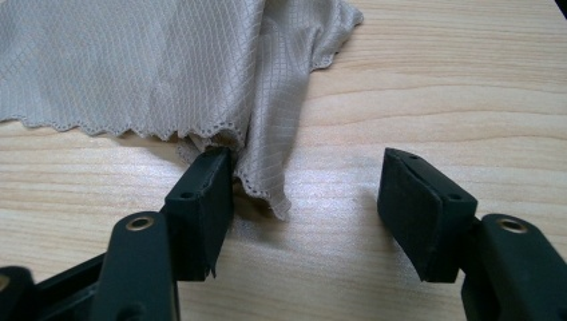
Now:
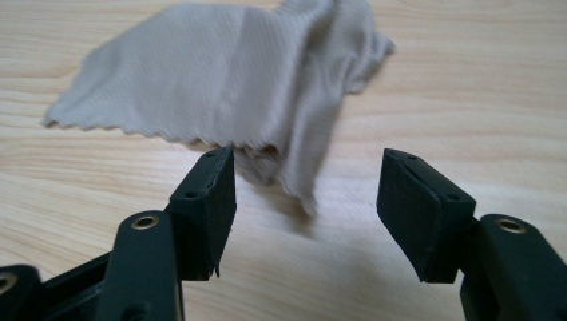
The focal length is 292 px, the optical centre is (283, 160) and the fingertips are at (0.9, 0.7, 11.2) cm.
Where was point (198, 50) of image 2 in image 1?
[124, 15]
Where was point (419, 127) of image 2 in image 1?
[398, 106]
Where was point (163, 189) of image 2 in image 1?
[84, 199]
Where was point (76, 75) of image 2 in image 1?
out of view
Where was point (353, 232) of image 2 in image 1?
[336, 234]
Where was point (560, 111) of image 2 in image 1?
[540, 85]
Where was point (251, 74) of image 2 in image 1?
[197, 44]
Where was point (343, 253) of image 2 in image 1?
[325, 260]
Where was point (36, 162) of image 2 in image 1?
out of view
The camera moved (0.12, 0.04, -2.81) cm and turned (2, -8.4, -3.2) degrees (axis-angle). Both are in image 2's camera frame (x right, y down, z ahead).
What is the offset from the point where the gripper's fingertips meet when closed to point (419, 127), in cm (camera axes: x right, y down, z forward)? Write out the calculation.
In image 1: (398, 106)
Lens distortion: small
Without the rotation = (398, 106) rotated by (-2, 8.4, 3.2) degrees = (453, 121)
Disparity in x = 453 - 419 = 34 px
Pixels from centre = 453 - 283 = 170 px
Depth = (focal length · move right - pixels from centre · move ahead) / disparity = (292 · 0.12 - 170 · (-2.81)) / 34 = (35.04 - (-477.7)) / 34 = 512.74 / 34 = 15.1 cm
Right of the camera = (x - centre x) · depth / focal length = (419 - 283) · 15.1 / 292 = 7.0 cm
Down from the camera = (y - centre y) · depth / focal length = (127 - 160) · 15.1 / 292 = -1.7 cm
Offset = (right, down, depth) - fingertips = (7.0, -1.7, 15.1) - (0.9, 0.7, 11.2) = (6.1, -2.4, 3.9) cm
Between the fingers? no
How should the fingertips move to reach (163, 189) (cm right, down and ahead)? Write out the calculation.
In image 1: (84, 199)
Lens distortion: small, but there's too little parallax to triangulate reliably
Estimated depth ≈ 14.5 cm
Right of the camera = (x - centre x) · depth / focal length = (163 - 283) · 14.5 / 292 = -6.0 cm
Down from the camera = (y - centre y) · depth / focal length = (189 - 160) · 14.5 / 292 = 1.4 cm
Offset = (right, down, depth) - fingertips = (-6.0, 1.4, 14.5) - (0.9, 0.7, 11.2) = (-6.9, 0.7, 3.3) cm
Between the fingers? no
